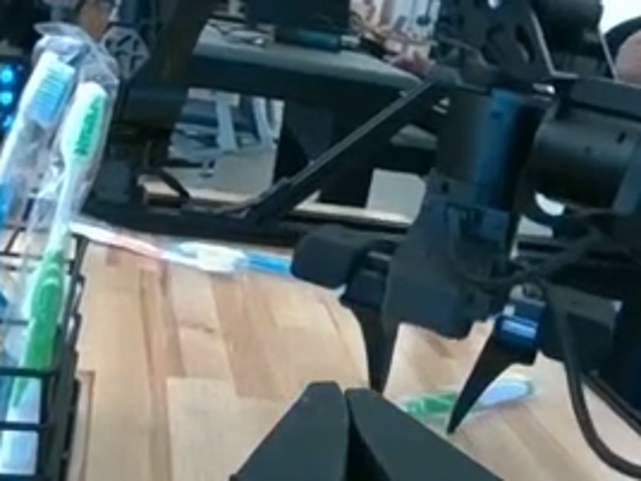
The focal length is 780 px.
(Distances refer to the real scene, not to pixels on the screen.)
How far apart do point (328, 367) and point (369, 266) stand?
0.107m

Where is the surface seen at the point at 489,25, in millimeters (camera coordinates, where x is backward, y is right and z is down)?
(-409, 85, -110)

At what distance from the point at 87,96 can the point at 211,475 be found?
21.1 cm

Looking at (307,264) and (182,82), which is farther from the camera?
(182,82)

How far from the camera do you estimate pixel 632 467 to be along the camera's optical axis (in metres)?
0.472

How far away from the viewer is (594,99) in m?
0.388

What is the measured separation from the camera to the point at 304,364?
0.545 metres

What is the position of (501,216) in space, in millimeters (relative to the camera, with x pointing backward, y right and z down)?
(-416, 94, -12)

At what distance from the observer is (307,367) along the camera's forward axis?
1.792 feet

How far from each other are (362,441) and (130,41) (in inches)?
24.03

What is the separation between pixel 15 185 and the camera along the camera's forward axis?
330 mm

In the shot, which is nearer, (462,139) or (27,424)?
(27,424)

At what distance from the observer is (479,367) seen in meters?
0.469

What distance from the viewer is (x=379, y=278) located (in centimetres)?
47.4

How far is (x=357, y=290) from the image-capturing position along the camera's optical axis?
0.476 m

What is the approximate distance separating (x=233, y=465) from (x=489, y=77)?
247 mm

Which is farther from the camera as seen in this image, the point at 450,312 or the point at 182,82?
the point at 182,82

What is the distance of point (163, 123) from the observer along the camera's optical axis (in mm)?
722

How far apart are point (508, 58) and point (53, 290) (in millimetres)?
252

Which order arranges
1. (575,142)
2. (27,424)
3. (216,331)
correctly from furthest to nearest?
(216,331)
(575,142)
(27,424)

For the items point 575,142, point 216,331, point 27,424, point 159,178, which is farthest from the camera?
point 159,178

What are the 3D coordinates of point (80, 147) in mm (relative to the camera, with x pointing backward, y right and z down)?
(-307, -97, -37)

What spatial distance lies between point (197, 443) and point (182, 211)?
1.187ft
